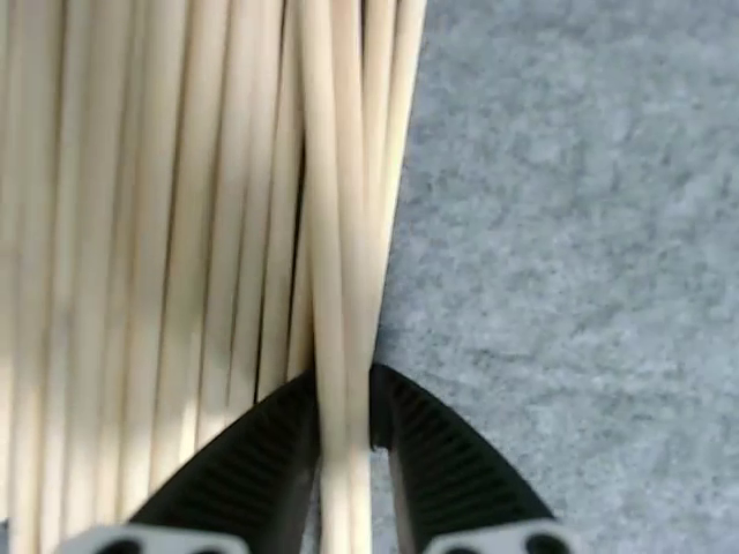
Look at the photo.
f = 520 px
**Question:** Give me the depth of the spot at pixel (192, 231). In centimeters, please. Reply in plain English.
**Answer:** The spot at pixel (192, 231) lies at roughly 10.7 cm from the camera.

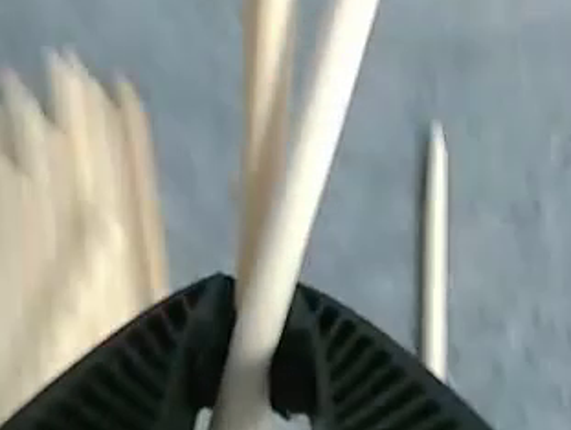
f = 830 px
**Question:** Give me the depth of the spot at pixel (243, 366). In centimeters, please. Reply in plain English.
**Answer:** The spot at pixel (243, 366) lies at roughly 11.9 cm from the camera.

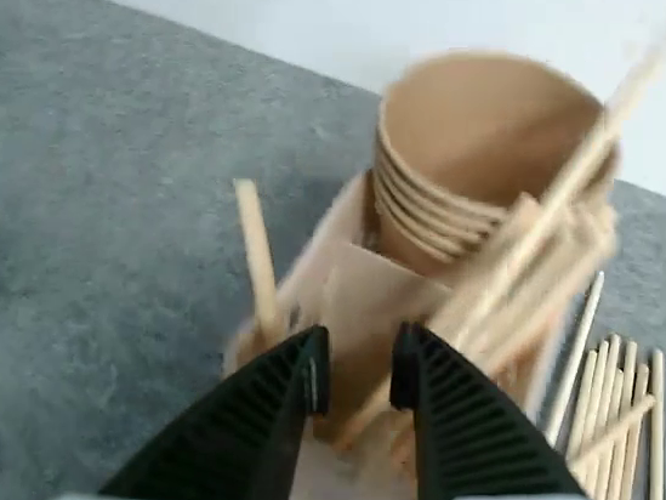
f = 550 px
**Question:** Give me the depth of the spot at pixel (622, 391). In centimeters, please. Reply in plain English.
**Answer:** The spot at pixel (622, 391) lies at roughly 29.5 cm from the camera.

